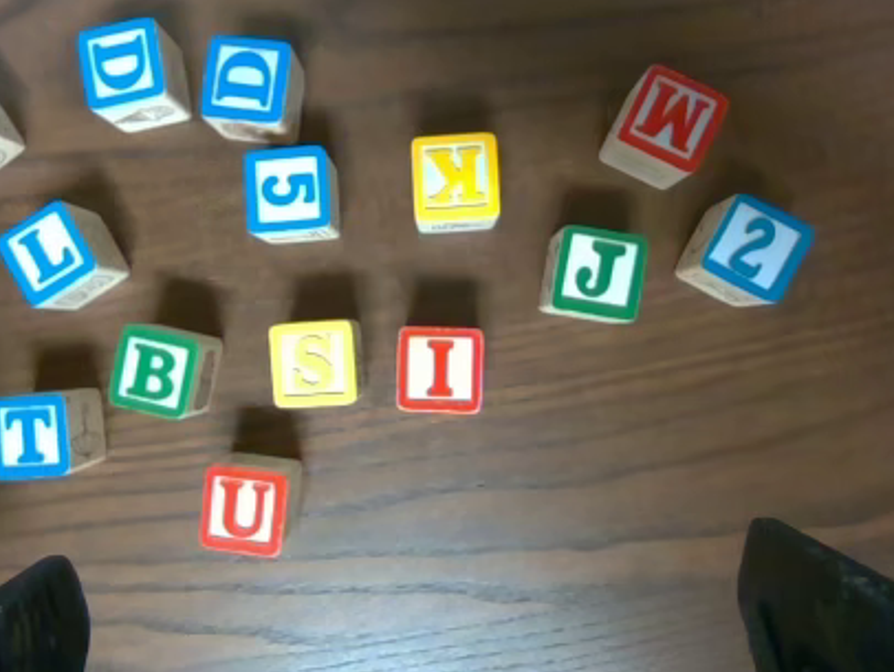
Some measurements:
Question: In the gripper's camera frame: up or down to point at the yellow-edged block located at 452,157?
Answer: Up.

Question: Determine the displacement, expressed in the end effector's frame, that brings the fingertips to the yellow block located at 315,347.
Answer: Left: 27 millimetres, down: 38 millimetres, forward: 161 millimetres.

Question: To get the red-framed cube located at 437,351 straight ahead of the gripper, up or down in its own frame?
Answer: Down.

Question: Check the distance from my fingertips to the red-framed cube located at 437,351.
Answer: 162 millimetres.

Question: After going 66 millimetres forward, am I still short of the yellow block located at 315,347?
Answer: Yes.

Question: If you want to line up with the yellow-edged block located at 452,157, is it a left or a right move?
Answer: Right.

